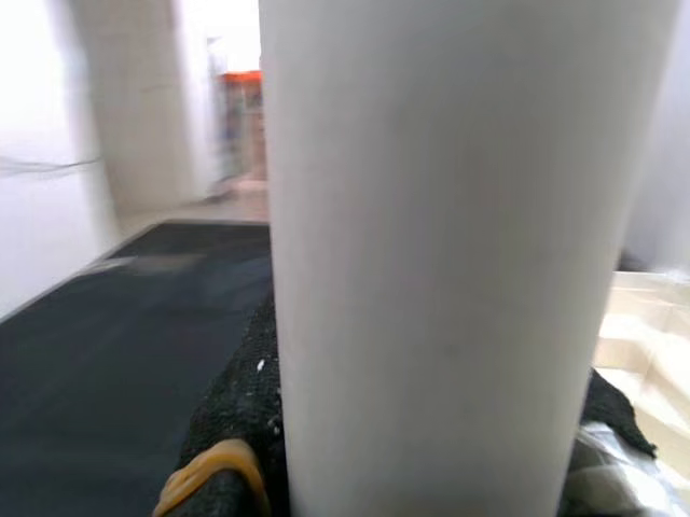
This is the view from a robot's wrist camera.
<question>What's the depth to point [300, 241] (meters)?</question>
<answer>The range from the camera to point [300, 241] is 0.06 m.</answer>
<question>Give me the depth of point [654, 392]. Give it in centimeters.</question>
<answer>From the viewpoint of this photo, point [654, 392] is 28 cm away.</answer>
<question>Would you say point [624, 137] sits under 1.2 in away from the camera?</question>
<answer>No</answer>
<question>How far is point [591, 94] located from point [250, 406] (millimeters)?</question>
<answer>Point [591, 94] and point [250, 406] are 58 mm apart.</answer>
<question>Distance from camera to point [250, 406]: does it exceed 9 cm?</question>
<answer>No</answer>
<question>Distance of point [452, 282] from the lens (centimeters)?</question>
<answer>Seen from the camera, point [452, 282] lies at a depth of 5 cm.</answer>
